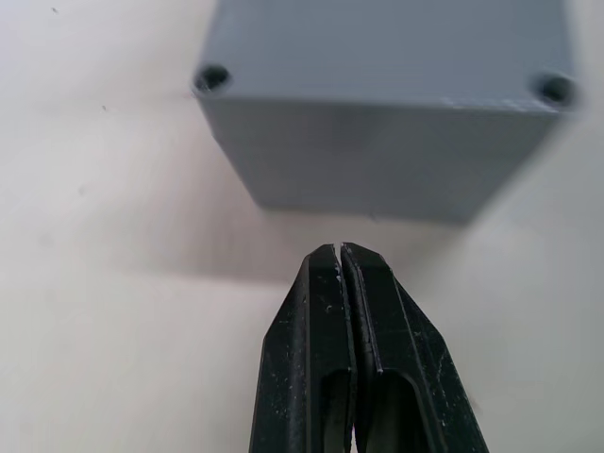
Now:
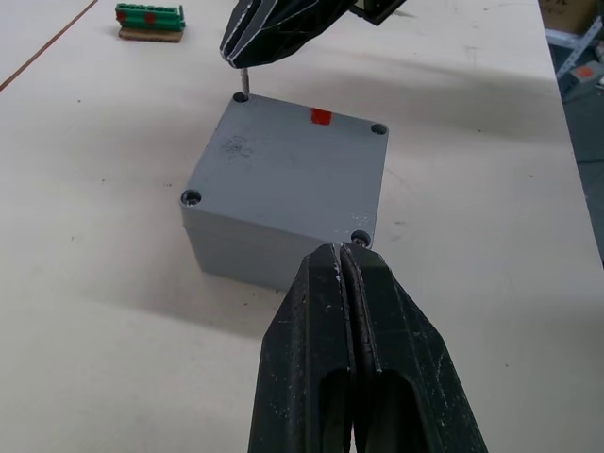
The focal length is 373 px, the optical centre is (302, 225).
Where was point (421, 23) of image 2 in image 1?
out of view
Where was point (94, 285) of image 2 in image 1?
[125, 248]
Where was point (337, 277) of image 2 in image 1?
on the gripper
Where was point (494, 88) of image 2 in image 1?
out of view
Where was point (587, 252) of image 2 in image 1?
out of view
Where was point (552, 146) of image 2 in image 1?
out of view
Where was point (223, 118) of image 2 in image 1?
out of view
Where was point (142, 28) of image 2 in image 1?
out of view
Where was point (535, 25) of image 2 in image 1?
out of view
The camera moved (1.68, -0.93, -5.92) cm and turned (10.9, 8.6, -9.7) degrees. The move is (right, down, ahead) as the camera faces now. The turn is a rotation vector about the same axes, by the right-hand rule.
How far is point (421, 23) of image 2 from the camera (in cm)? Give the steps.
In image 1: out of view, so can't triangulate
Depth ≈ 33.6 cm
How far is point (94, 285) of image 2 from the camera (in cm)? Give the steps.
In image 1: (125, 248)
Lens distortion: small
Without the rotation = (125, 248) rotated by (-10.9, -8.6, 9.7) degrees = (37, 287)
Shift in x = 37 - 94 = -57 px
Pixels from centre = 37 - 302 = -265 px
Depth = (focal length · move right - pixels from centre · move ahead) / shift = (373 · 1.68 - (-265) · (-5.92)) / (-57) = (626.64 - 1568.8) / (-57) = -942.16 / (-57) = 16.5 cm
